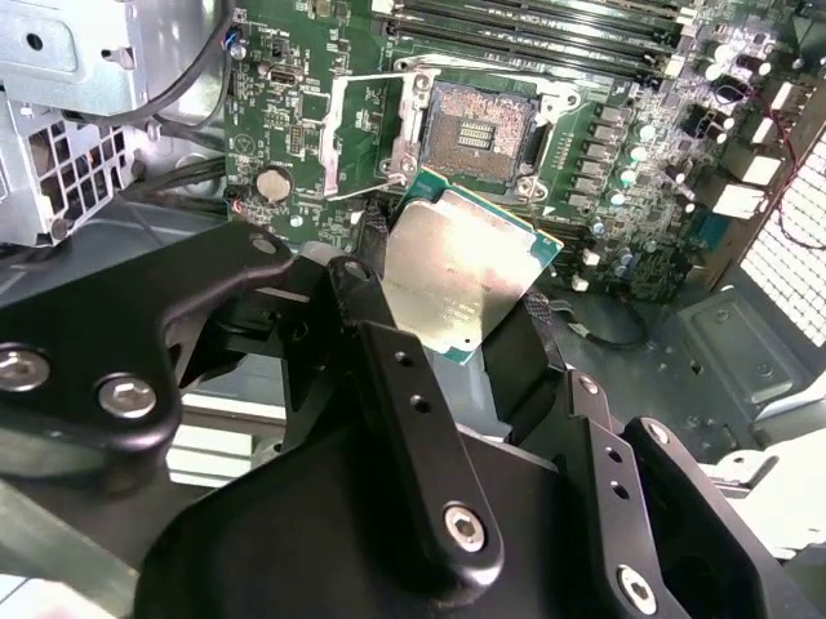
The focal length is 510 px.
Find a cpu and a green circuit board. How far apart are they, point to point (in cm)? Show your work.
Cpu: at (460, 265), depth ≈ 14.4 cm
Green circuit board: at (607, 167), depth ≈ 30.0 cm
Difference in the image plane ≈ 12.4 cm
Depth difference = 30.0 - 14.4 = 15.6 cm
Total distance = √(difference in the image plane² + depth difference²) = √(12.4² + 15.6²) = 19.9 cm
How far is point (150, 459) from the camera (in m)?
0.06
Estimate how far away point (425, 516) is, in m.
0.06
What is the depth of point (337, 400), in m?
0.09
